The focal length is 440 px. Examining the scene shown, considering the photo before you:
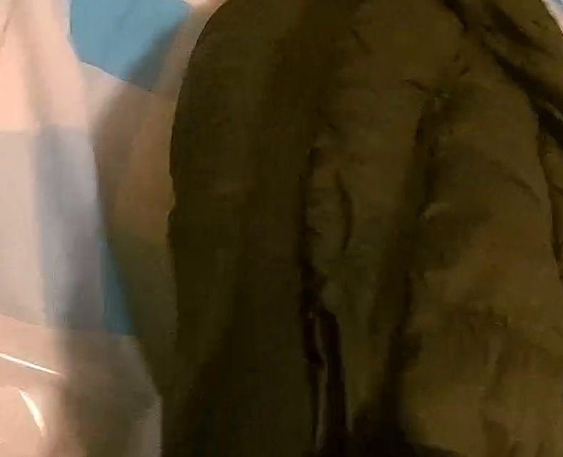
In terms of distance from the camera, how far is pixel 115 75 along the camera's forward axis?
12.9 cm

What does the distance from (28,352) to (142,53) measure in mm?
101

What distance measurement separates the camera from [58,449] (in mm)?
93

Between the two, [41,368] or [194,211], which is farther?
[194,211]

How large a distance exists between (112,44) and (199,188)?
6.0 cm

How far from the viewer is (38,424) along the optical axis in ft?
0.302

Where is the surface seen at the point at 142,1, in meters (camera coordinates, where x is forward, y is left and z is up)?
(0.145, 0.052, 0.087)

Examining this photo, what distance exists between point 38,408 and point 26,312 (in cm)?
2.5

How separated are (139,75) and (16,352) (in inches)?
3.66

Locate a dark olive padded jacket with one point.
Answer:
[385, 236]

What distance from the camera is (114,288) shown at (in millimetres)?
114

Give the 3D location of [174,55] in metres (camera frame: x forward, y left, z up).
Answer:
(0.150, 0.039, 0.064)

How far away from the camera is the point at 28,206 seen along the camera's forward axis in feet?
0.327

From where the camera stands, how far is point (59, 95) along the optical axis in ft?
0.364

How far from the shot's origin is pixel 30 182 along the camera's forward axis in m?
0.101

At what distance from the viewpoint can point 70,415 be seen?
0.098 meters
